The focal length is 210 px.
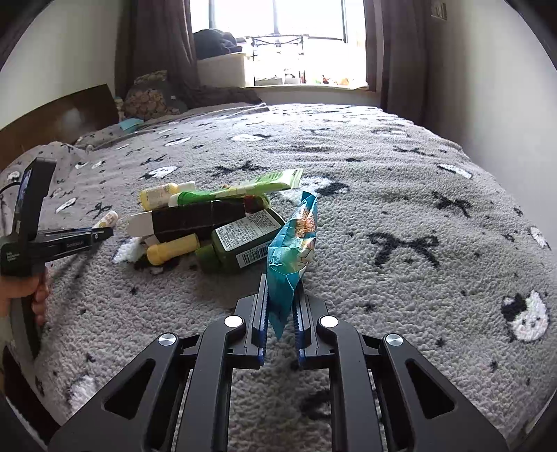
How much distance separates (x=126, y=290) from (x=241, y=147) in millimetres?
363

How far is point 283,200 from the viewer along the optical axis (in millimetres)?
256

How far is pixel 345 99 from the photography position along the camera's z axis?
1.313 m

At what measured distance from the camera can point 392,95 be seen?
113.9 cm

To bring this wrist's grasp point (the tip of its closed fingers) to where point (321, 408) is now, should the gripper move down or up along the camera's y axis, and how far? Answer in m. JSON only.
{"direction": "down", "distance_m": 0.061}

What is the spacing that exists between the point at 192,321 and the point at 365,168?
0.315 meters

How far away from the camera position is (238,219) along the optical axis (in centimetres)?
19.5

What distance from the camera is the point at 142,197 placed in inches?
9.89

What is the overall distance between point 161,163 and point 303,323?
489 millimetres

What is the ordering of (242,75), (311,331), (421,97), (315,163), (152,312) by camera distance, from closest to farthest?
(311,331) < (152,312) < (315,163) < (421,97) < (242,75)

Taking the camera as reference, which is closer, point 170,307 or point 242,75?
point 170,307

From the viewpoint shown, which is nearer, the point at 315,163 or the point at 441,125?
the point at 315,163

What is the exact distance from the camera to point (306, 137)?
18.25 inches

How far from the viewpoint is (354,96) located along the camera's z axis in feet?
4.226

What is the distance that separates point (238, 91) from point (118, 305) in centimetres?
158.8

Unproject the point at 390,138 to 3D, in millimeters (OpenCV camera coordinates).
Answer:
(287, -229, 456)

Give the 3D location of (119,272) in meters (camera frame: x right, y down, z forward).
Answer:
(-0.164, 0.045, 0.174)

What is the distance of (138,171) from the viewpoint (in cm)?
41.6

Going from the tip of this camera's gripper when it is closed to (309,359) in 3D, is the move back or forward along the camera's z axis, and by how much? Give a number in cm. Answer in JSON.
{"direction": "back", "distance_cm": 6.5}

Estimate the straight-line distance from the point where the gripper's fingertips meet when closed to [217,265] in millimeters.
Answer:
70

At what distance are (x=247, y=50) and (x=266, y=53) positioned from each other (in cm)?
27.6

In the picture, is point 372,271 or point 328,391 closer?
point 328,391

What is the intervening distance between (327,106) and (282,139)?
0.756 meters

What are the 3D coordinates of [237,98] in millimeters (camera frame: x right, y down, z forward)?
(-293, -934, 1323)

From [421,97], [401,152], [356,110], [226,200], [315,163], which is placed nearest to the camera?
[226,200]

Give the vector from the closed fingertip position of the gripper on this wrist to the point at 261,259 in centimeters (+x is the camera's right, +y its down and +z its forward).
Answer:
(-1.5, -1.1, 4.7)

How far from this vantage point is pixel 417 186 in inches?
10.56
